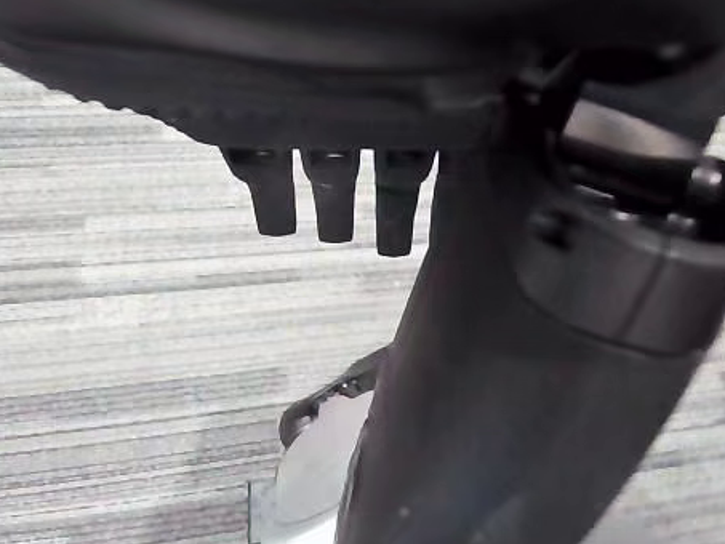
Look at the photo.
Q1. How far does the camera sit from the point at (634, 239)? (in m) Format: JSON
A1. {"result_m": 0.059}

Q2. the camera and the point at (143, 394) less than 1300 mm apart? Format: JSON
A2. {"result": true}

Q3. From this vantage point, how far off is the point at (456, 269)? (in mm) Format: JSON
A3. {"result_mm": 78}

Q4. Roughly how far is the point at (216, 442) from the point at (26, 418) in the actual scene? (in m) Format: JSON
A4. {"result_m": 0.204}

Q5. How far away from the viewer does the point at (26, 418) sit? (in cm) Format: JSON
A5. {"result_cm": 54.8}

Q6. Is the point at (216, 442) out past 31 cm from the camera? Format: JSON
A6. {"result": true}

